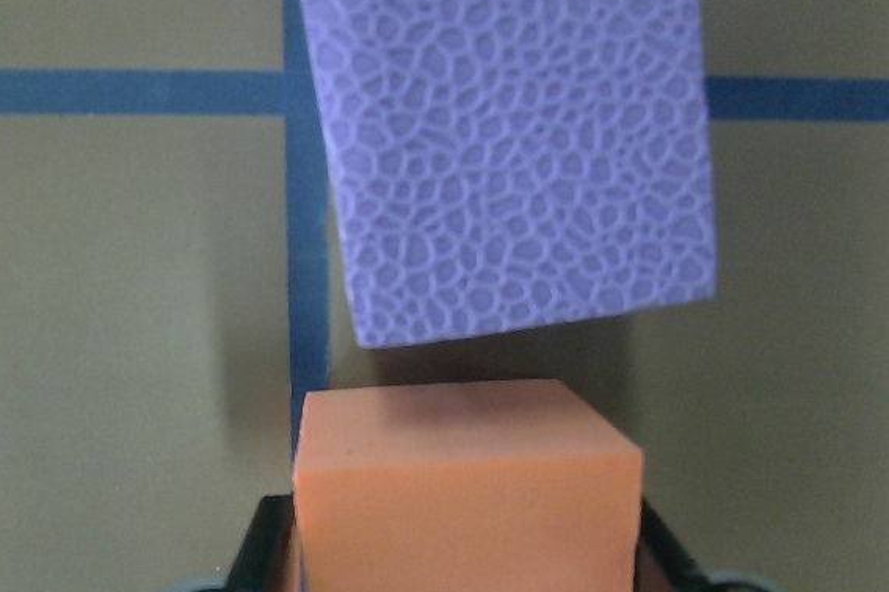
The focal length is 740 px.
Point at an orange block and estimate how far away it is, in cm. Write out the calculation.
Pixel: (469, 509)
Edges: (304, 554), (632, 554)
Size in the image = 632 - 304 = 328 px
Real size ~ 5.6 cm
Depth = focal length * real size / size in the image = 740 * 5.6 / 328 = 12.6 cm
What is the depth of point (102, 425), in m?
0.182
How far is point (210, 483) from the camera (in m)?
0.186
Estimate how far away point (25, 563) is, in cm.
18.8
